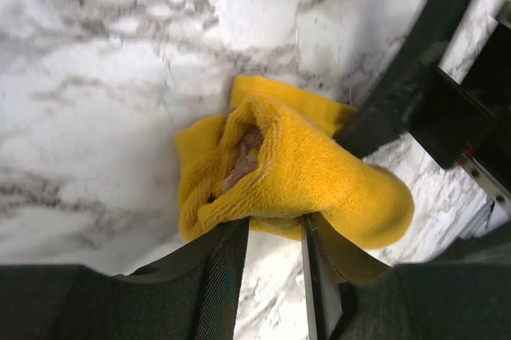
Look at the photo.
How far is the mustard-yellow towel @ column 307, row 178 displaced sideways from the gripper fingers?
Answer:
right 0.6 inches
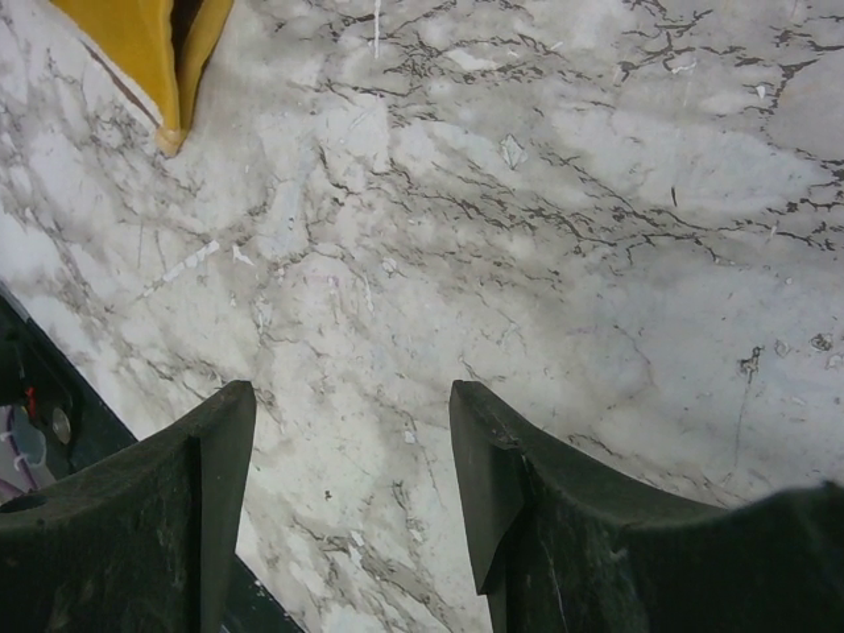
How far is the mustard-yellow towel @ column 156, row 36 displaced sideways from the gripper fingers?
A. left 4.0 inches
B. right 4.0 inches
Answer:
A
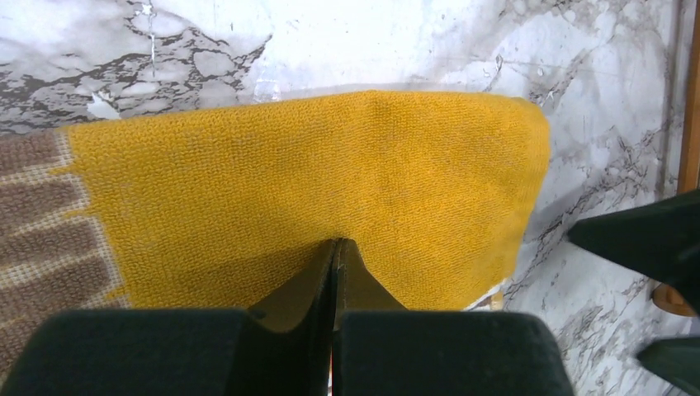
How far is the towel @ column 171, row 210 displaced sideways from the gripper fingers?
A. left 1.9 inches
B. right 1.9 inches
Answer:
A
